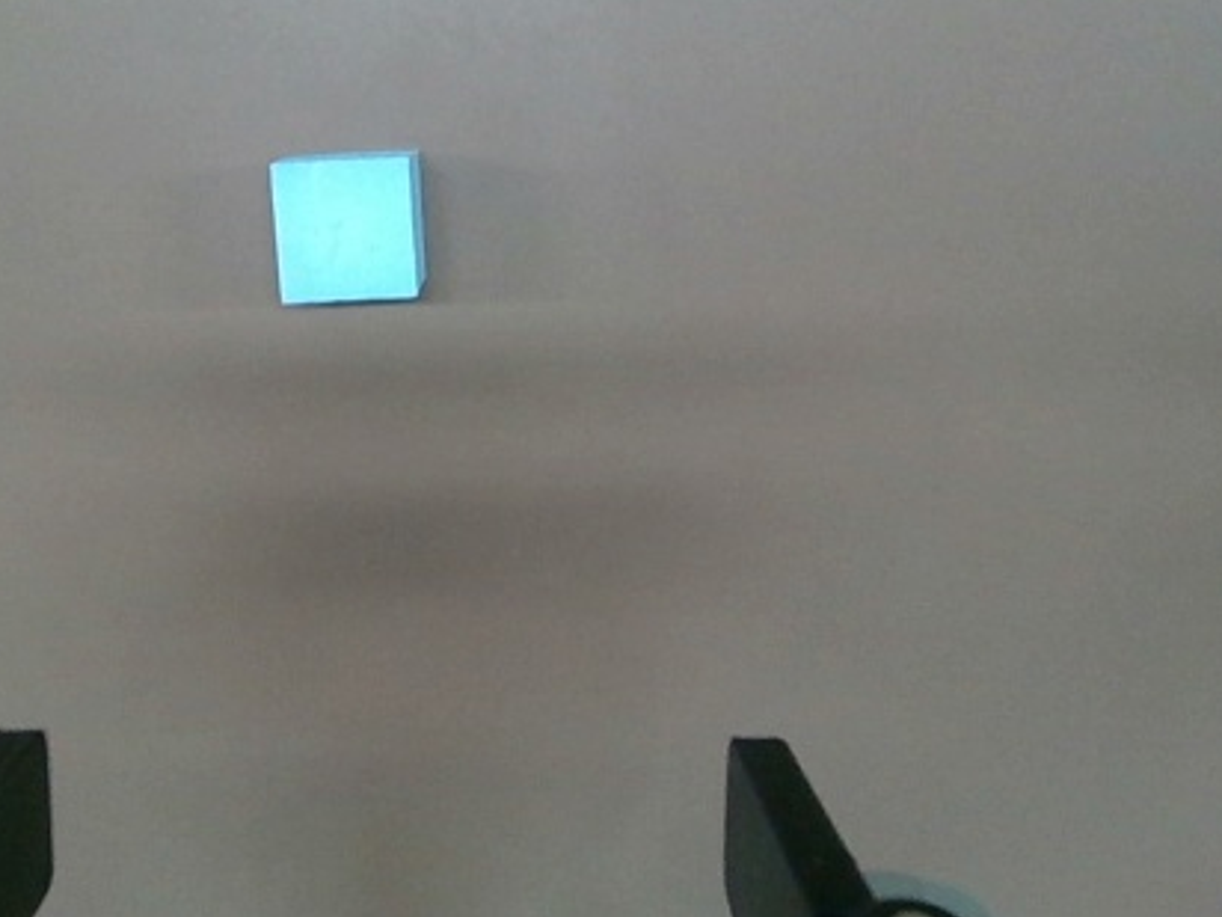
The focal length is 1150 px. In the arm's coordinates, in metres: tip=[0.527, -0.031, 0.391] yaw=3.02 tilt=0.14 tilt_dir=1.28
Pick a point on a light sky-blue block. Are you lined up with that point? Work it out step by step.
Light sky-blue block: at (348, 209)
Spot straight below the gripper: (463, 269)
Error right in the picture ~ -0.048 m
Error up in the picture ~ 0.036 m
Picture right, in the arm's axes = (cos(yaw), sin(yaw)) = (cos(3.02), sin(3.02)) = (-0.993, 0.121)
Picture up, in the arm's axes = (-sin(yaw), cos(yaw)) = (-0.121, -0.993)
Move = error right * picture right + error up * picture up = -0.048 * (-0.993, 0.121) + 0.036 * (-0.121, -0.993) = (0.043, -0.042) m
New position = tip + move = (0.527, -0.031) + (0.043, -0.042) = (0.570, -0.073) m
Distance to move = sqrt(0.043**2 + (-0.042)**2) = 0.060 m
Lined up (within 0.02 m)? 0.060 >= 0.02, so no
